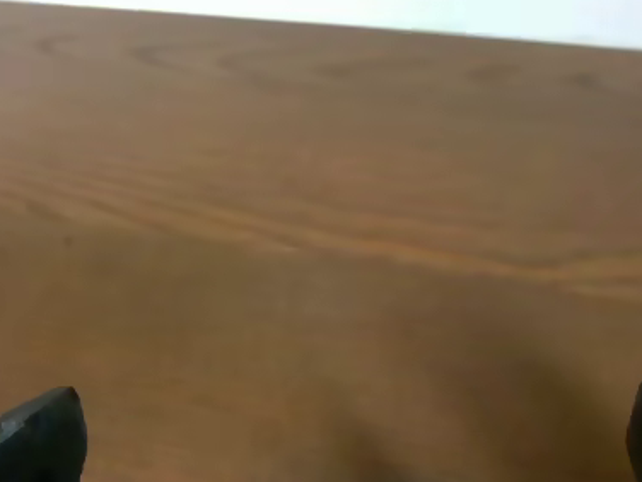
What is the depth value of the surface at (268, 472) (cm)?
Roughly 24.4 centimeters.
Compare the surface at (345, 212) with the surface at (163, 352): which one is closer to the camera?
The surface at (163, 352), it seems.
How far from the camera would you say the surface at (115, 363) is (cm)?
Estimated at 28.9 centimeters.
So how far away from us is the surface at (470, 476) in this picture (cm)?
The depth is 23.8 centimeters.
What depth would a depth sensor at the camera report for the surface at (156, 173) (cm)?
It's roughly 40.8 centimeters from the lens.
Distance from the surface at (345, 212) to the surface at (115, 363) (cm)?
I'd say 16.6 centimeters.
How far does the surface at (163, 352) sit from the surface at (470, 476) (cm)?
About 16.2 centimeters.
